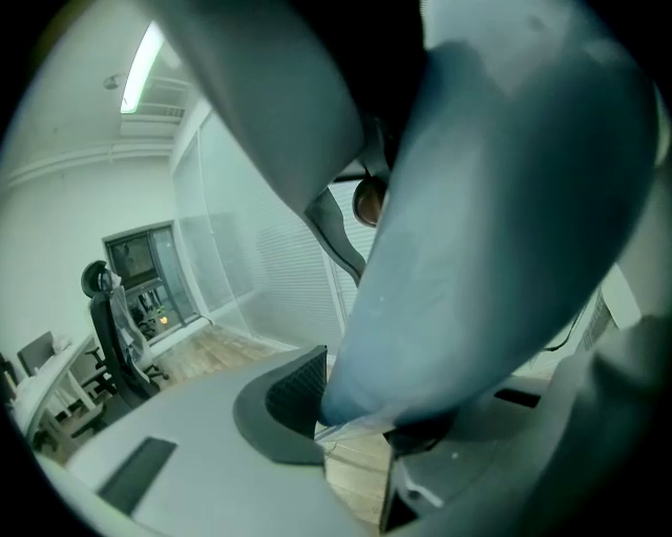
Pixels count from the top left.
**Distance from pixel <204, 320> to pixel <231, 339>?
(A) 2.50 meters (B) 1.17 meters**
B

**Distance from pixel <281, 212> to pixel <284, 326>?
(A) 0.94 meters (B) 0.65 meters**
A

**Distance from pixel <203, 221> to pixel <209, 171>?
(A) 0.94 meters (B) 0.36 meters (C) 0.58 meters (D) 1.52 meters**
C

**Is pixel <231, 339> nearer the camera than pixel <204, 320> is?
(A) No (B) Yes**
B

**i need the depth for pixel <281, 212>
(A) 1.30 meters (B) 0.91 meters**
B

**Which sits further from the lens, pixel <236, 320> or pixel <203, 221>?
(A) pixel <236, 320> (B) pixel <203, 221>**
A

